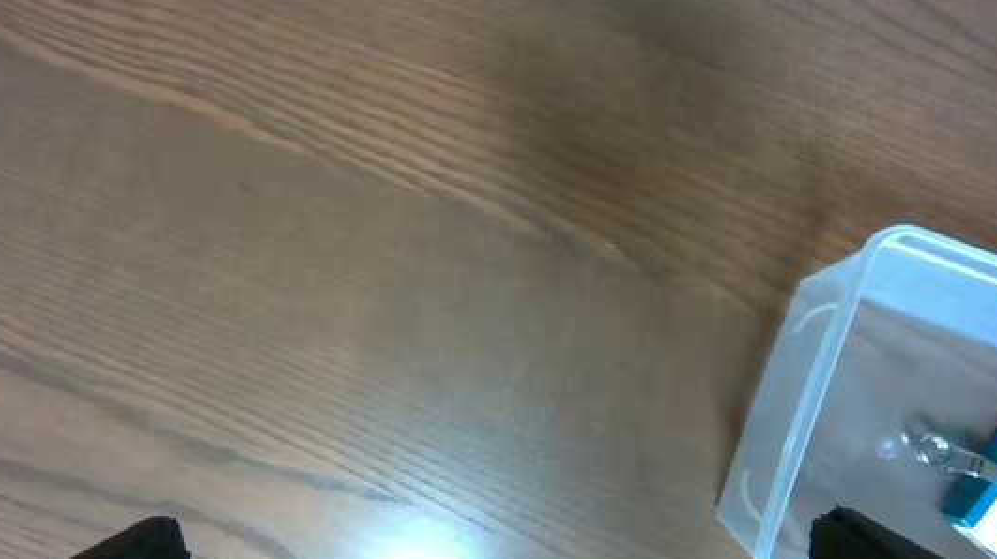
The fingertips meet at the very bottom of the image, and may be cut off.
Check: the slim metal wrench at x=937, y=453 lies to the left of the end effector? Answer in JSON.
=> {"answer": false}
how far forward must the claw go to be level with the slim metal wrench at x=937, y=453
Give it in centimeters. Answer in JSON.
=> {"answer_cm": 22.8}
